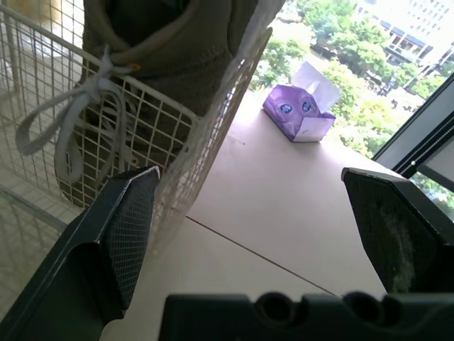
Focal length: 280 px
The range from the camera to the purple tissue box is 0.49 m.
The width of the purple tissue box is 0.08 m.
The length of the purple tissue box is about 0.12 m.
